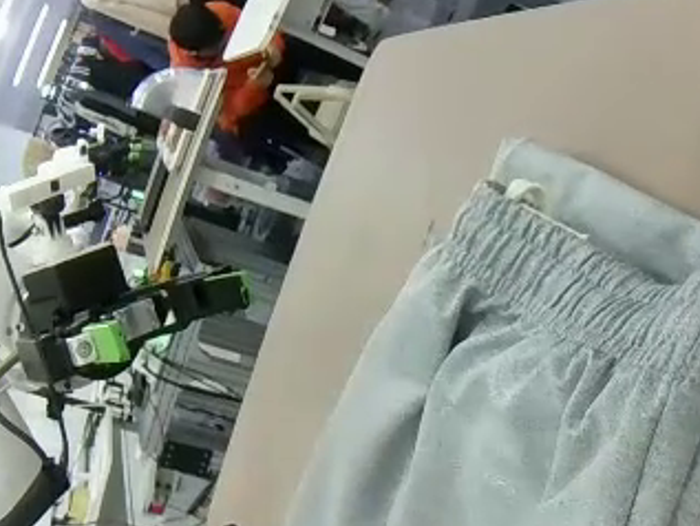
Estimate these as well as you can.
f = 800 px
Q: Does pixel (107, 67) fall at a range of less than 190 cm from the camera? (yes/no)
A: no
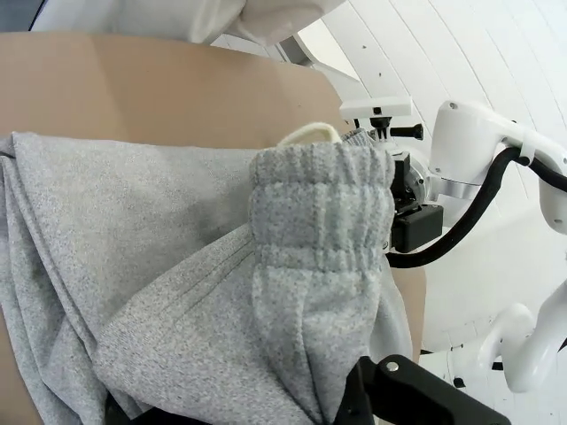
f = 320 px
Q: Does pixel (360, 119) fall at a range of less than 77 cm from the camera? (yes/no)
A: yes
